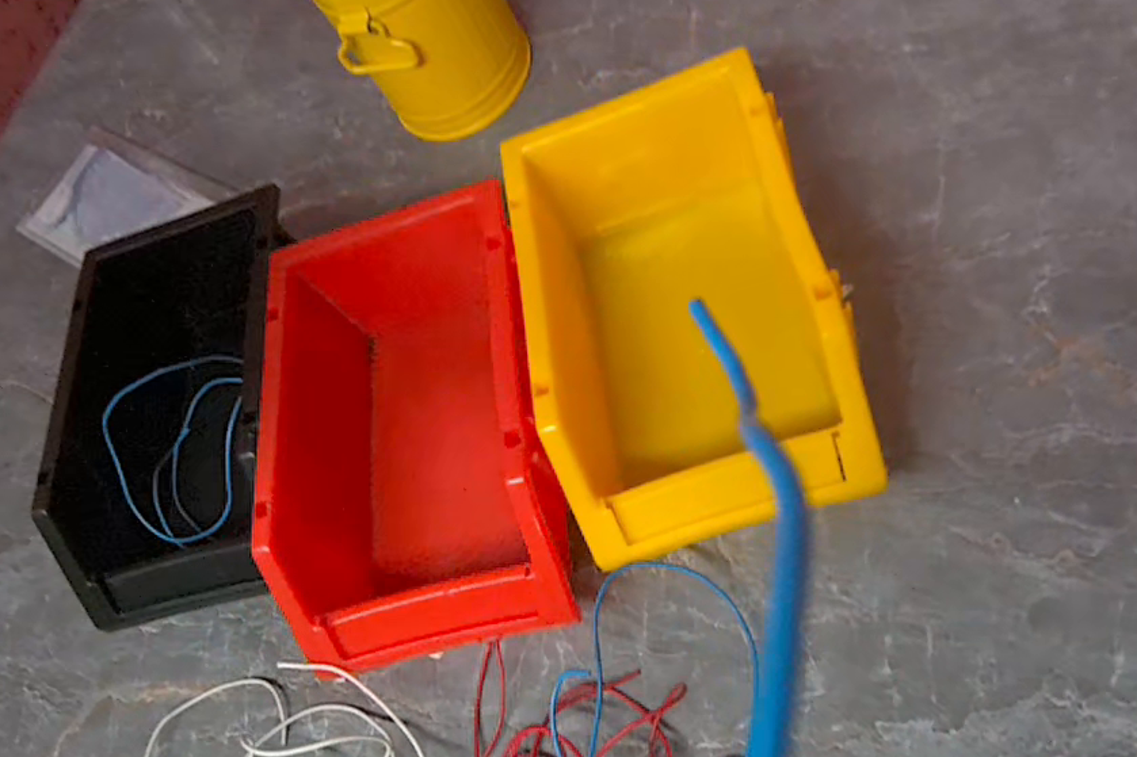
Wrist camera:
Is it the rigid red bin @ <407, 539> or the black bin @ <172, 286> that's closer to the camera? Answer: The rigid red bin.
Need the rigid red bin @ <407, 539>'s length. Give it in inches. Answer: 7.2 inches.
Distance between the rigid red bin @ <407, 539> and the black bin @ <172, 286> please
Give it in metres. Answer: 0.201 metres.
